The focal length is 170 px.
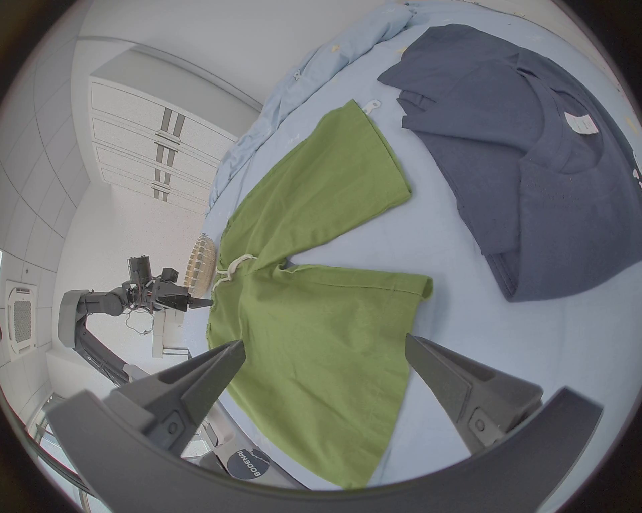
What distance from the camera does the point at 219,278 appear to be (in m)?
0.42

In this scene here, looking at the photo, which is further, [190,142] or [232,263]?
[190,142]

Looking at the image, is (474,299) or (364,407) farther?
(364,407)

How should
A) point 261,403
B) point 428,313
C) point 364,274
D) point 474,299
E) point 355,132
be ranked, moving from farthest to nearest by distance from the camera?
point 355,132 > point 261,403 > point 364,274 > point 428,313 > point 474,299

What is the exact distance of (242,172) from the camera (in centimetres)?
68.8

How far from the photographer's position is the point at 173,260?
2.05 m

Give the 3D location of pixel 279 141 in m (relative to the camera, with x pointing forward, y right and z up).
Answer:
(0.465, -0.126, 0.355)

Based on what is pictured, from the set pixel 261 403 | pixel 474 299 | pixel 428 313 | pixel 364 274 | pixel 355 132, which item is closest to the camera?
pixel 474 299

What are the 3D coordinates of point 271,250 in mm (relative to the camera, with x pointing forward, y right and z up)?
(257, -74, 10)

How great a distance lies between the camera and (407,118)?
0.16 meters

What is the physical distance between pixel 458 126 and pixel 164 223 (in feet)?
9.57

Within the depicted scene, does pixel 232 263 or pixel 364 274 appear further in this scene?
pixel 232 263

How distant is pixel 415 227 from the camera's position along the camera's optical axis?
139 mm

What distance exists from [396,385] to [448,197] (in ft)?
0.53

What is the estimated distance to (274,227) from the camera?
0.30 meters

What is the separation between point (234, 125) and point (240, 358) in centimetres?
161.5

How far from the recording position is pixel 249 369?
24.7cm

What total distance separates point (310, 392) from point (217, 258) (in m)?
0.54

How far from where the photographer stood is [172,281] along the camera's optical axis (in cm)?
33.9

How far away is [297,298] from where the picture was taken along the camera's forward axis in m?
0.18

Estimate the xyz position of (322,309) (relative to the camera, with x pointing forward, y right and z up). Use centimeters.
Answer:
(15.6, 0.2, -4.8)

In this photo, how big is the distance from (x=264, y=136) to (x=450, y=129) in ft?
2.21

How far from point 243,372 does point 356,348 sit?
0.23 m
